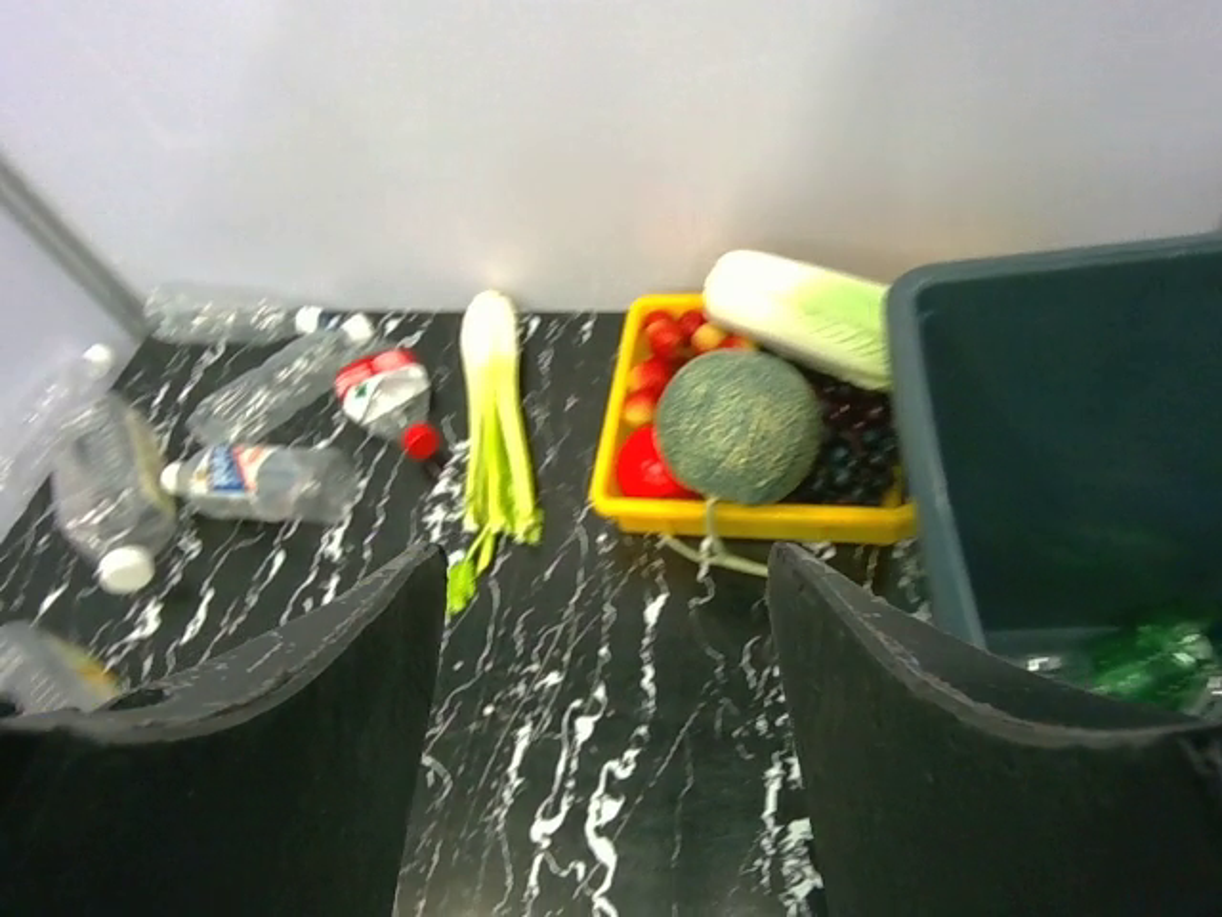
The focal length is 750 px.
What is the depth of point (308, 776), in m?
0.08
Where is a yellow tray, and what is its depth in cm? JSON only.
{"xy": [888, 524], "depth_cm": 56.7}
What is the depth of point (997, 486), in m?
0.40
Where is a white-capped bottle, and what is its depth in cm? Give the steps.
Location: (188, 314)
Opposite edges: (247, 289), (247, 342)
Span in the image = 342 - 289 = 53 px
True span: about 6.7 cm
Depth = focal length * true span / span in the image = 750 * 6.7 / 53 = 94.8 cm
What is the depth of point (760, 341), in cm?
62.7
